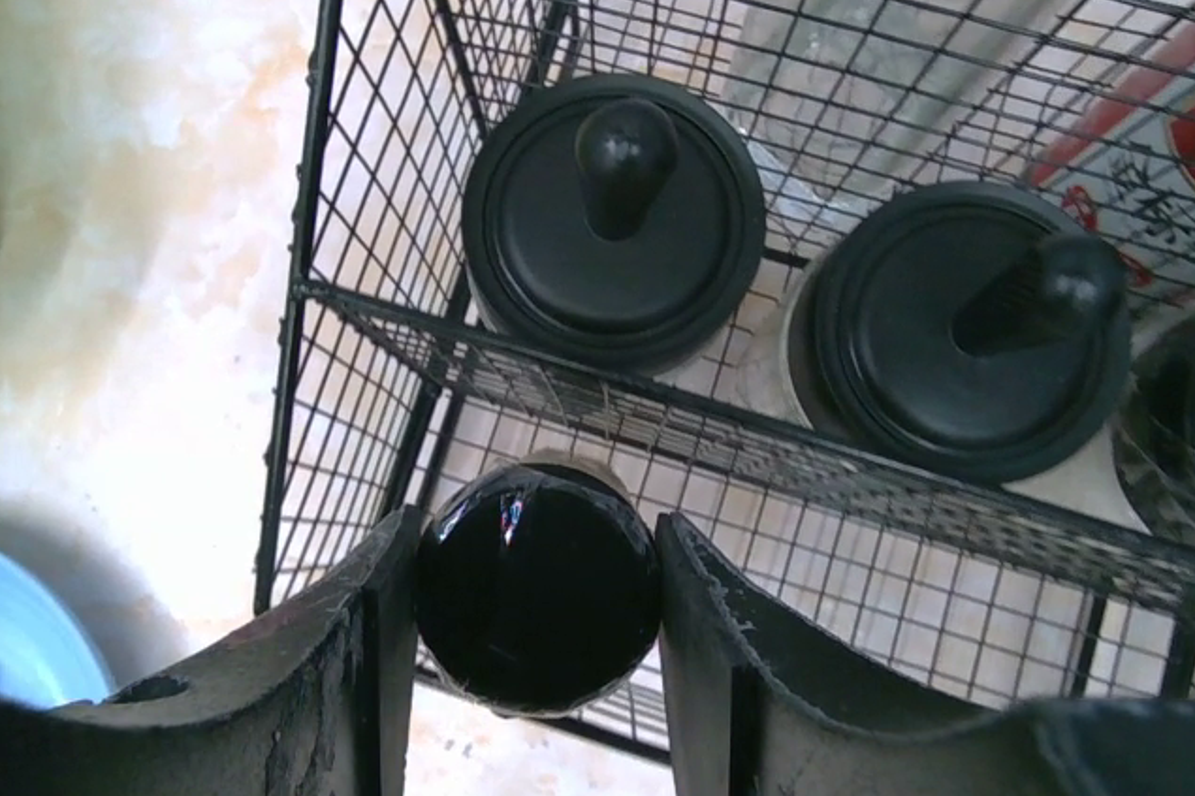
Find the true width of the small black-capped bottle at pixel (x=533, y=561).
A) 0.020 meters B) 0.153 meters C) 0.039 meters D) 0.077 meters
C

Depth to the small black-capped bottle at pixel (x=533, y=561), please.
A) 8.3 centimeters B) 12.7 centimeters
B

